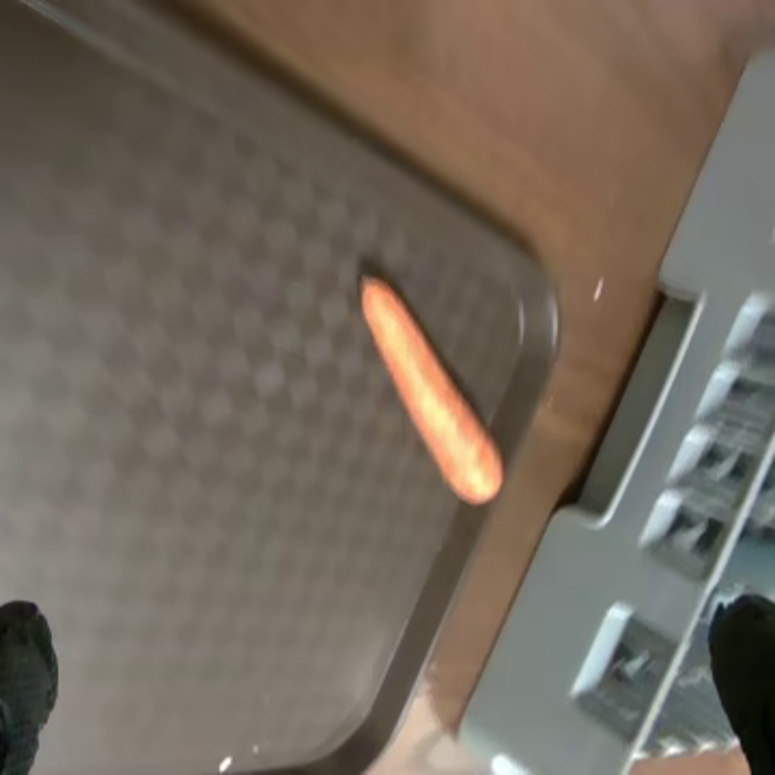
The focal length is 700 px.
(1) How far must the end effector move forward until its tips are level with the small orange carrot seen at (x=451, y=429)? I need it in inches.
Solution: That'd be 8.6 in.
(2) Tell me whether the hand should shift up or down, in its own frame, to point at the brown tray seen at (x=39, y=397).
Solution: For pointing at the brown tray seen at (x=39, y=397), the required vertical shift in the gripper frame is down.
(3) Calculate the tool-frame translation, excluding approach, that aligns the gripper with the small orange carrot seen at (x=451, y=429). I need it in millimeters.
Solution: The in-plane displacement from the gripper axis to the small orange carrot seen at (x=451, y=429) amounts to 35 mm right and 91 mm down.
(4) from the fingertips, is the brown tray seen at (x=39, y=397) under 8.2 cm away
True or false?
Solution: false
